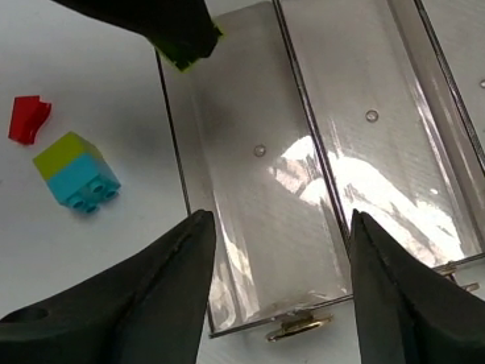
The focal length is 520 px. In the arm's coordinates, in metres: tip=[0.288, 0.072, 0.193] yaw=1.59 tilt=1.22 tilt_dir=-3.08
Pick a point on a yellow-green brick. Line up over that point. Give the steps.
Yellow-green brick: at (70, 145)
Spot straight below the gripper: (327, 287)
Offset right in the image ≈ -0.165 m
Offset up in the image ≈ 0.088 m
Image right, in the arm's axes = (cos(yaw), sin(yaw)) = (cos(1.59), sin(1.59)) = (-0.019, 1.000)
Image up, in the arm's axes = (-sin(yaw), cos(yaw)) = (-1.000, -0.019)
Move = offset right * image right + offset up * image up = -0.165 * (-0.019, 1.000) + 0.088 * (-1.000, -0.019) = (-0.085, -0.167) m
Goal = tip + move = (0.288, 0.072) + (-0.085, -0.167) = (0.203, -0.095) m
Distance to move = sqrt((-0.085)^2 + (-0.167)^2) = 0.187 m
Lined up before the move (within 0.02 m)? 0.187 >= 0.02, so no
